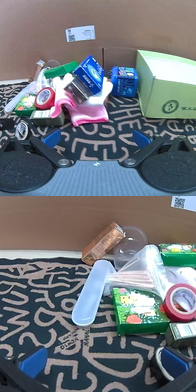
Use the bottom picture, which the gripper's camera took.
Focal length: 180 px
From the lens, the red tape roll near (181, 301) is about 20 cm away.
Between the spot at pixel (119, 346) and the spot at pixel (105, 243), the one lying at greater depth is the spot at pixel (105, 243).
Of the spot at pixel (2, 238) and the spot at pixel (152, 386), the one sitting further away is the spot at pixel (2, 238).
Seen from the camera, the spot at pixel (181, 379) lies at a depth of 7 cm.
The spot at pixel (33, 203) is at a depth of 28 cm.
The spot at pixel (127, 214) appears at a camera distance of 29 cm.
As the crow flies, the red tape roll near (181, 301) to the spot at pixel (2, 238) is 36 cm.
